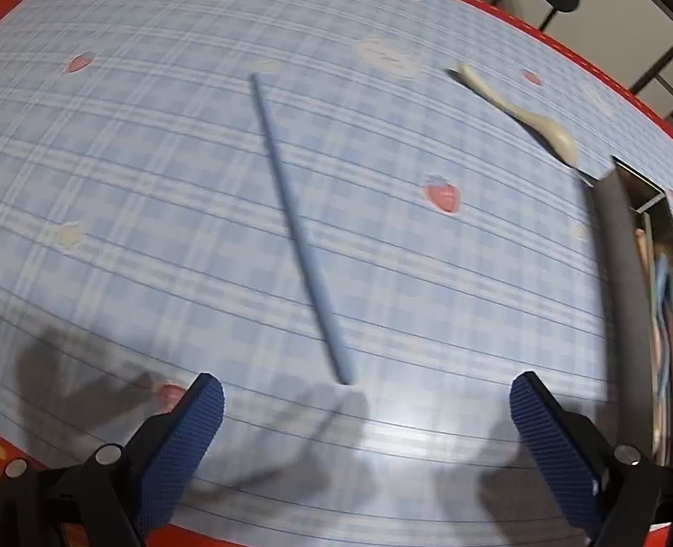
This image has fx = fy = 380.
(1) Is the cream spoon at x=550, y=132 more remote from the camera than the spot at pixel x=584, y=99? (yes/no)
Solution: no
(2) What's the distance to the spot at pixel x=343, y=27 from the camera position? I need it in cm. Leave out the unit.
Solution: 29.9
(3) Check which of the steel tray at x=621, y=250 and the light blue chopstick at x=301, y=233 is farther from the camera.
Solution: steel tray
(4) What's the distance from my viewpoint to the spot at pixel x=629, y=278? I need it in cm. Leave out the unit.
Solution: 22.7
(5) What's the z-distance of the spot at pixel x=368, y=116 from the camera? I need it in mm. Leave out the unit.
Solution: 256
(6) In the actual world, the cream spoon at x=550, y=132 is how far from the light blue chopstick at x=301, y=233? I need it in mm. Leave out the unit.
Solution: 251
